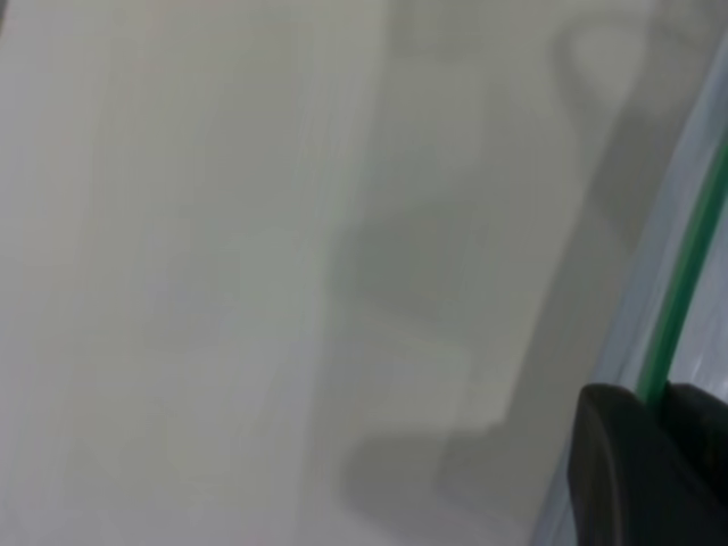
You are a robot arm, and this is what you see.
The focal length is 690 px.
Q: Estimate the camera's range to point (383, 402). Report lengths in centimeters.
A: 23.9 centimeters
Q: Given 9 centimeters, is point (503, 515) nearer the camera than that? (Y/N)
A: N
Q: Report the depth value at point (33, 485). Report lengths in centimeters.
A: 24.6 centimeters
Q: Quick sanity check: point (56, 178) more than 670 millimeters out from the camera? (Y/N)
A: N
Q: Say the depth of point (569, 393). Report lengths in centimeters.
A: 23.0 centimeters
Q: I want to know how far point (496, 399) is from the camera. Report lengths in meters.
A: 0.234 meters
